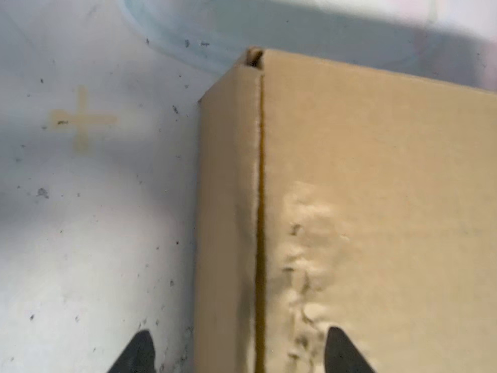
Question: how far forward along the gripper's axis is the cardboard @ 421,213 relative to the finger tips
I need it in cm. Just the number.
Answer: 5.5

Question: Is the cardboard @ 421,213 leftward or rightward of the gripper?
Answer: right

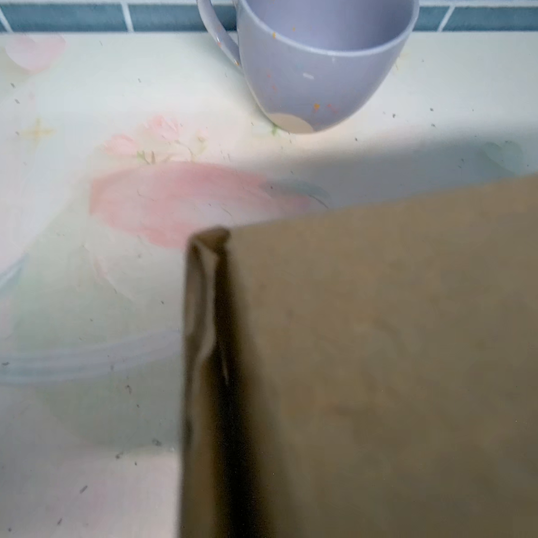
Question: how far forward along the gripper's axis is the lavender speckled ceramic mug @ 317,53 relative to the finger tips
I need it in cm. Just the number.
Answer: 15.5

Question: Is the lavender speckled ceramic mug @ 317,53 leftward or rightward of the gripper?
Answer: right

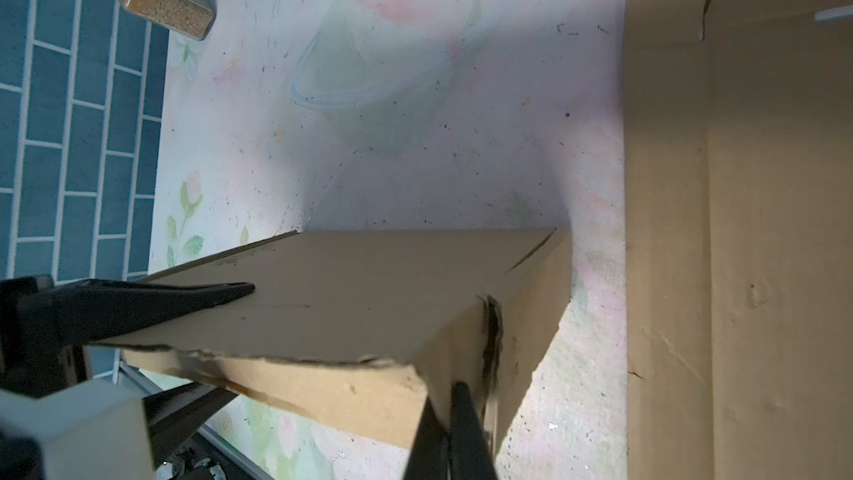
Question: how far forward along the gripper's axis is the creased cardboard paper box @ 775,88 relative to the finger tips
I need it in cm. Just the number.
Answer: 14.6

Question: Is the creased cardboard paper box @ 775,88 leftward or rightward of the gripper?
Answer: right

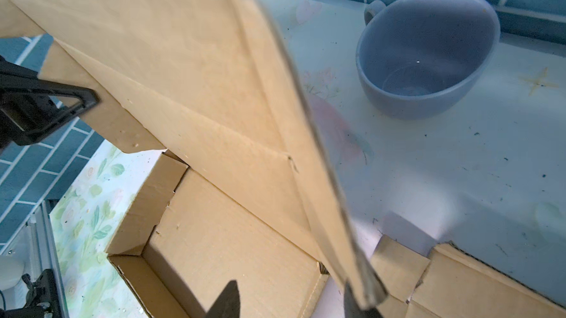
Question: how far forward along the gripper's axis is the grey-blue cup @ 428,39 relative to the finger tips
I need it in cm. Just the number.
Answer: 22.0

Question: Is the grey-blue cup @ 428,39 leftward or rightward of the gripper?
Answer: right

